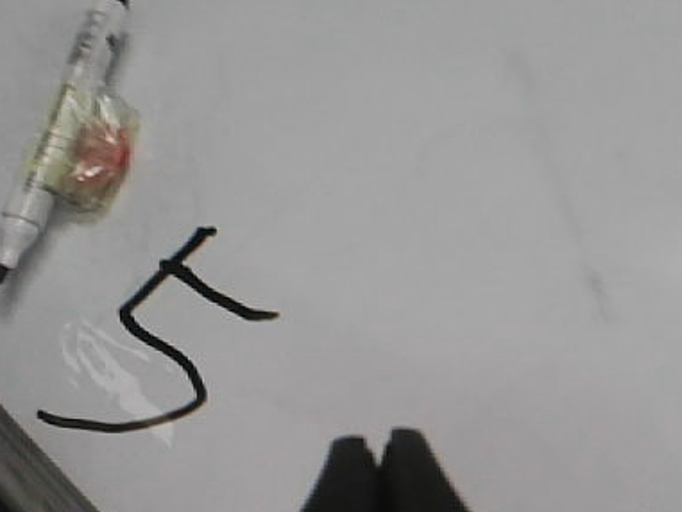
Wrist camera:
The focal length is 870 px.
Prompt: Work out how far the surface at (x=237, y=197) is from the surface at (x=2, y=179). A rough figure will do.
Response: Roughly 4 inches.

Prompt: Work out how far the surface at (x=509, y=237) is from the surface at (x=611, y=503). A rough figure will do.
Response: Roughly 4 inches.

Prompt: Work out how far the surface at (x=575, y=453) is from the surface at (x=321, y=296). A rough figure will do.
Response: Roughly 4 inches.

Prompt: Find the distance between the surface at (x=321, y=296) and the camera. A rough figure will do.
Response: Around 12 inches.

Prompt: Check whether the surface at (x=509, y=237) lies at a greater depth than the surface at (x=611, y=503).
Response: yes

Prompt: How much further from the camera does the surface at (x=2, y=179) appear to be than the surface at (x=575, y=453)? A rough figure will do.
Response: My estimate is 4 inches.

Prompt: How far from the camera would you say the surface at (x=237, y=197) is? A rough figure will do.
Response: 13 inches.

